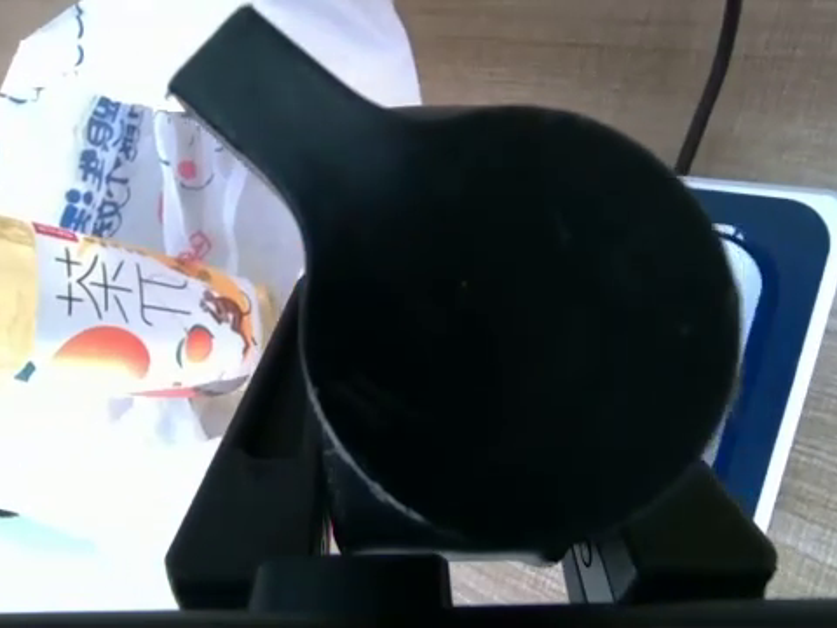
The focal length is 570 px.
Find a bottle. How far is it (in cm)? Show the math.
Pixel: (6, 302)
Endpoints: (42, 384), (47, 225)
Apparent span = sqrt((47 - 42)**2 + (384 - 225)**2) = 159 px
Actual span ~ 5.9 cm
Distance from the camera = focal length * actual span / apparent span = 570 * 5.9 / 159 = 21.2 cm
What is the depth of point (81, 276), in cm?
21.5
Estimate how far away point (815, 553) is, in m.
0.171
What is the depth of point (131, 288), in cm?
23.1
